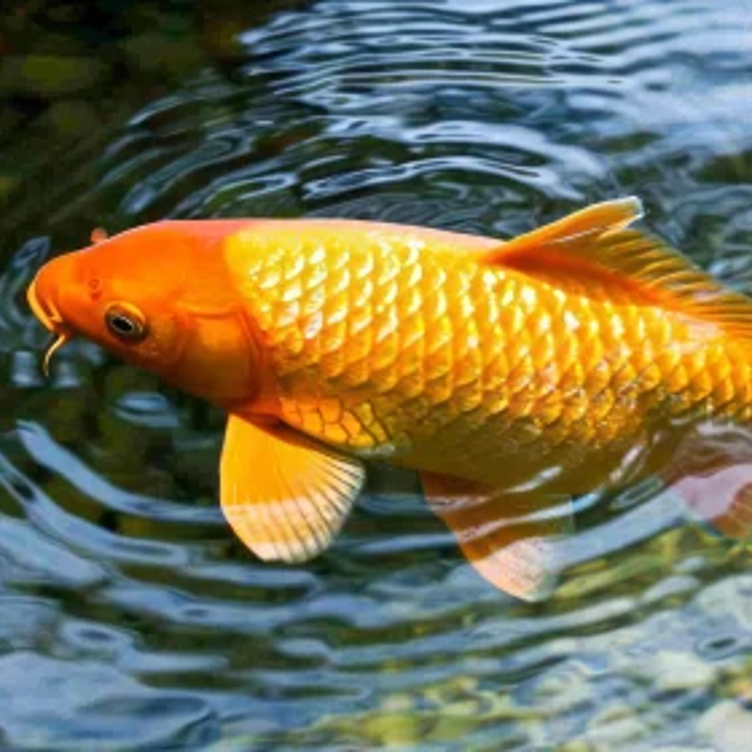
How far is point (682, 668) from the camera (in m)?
2.531
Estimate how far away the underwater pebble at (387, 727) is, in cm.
246.7
